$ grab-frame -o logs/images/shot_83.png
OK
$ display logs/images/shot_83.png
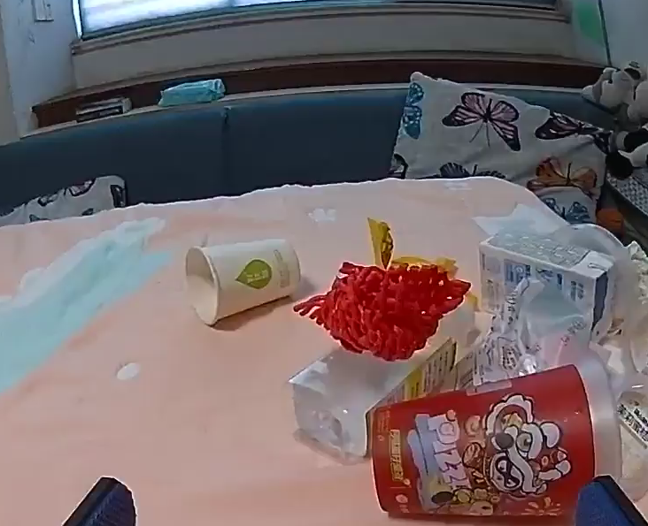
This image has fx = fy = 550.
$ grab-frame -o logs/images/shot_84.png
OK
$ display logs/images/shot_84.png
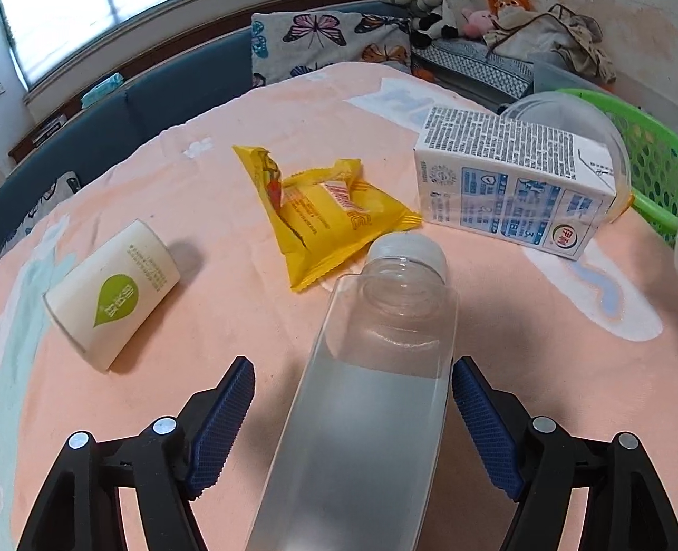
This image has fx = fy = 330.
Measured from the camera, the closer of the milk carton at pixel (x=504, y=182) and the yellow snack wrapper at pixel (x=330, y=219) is the milk carton.
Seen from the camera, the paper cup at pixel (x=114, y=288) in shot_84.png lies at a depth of 15.0 centimeters.
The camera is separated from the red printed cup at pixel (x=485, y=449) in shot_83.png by 22.5 centimeters.
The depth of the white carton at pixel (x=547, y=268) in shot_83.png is 37.9 centimeters.
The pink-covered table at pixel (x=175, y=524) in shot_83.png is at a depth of 26.3 centimeters.
